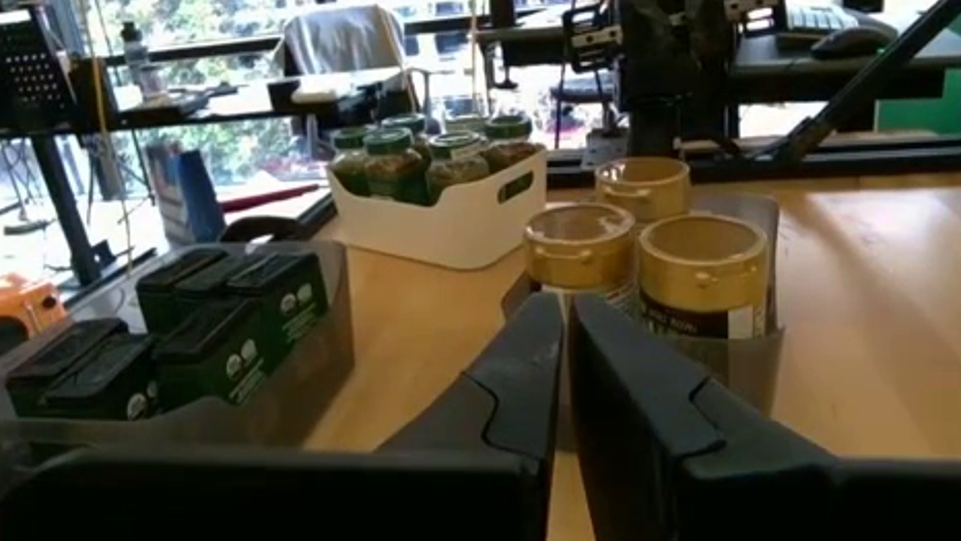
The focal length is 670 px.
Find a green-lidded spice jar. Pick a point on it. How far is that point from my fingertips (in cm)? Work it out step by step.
Where the fingertips would meet: at (564, 323), depth ≈ 11.0 cm
Green-lidded spice jar: at (394, 168), depth ≈ 59.2 cm
Ahead = object depth − fingertip depth = 59.2 − 11.0 = 48.2 cm
Right of the fingertips ≈ -10.5 cm
Down from the fingertips ≈ -5.3 cm
Distance = √(ahead² + right² + down²) = √(48.2² + (-10.5)² + (-5.3)²) = 49.6 cm
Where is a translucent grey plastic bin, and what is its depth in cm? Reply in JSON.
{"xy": [9, 442], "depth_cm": 29.3}
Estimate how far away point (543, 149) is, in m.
0.612
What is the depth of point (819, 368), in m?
0.392
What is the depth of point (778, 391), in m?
0.376
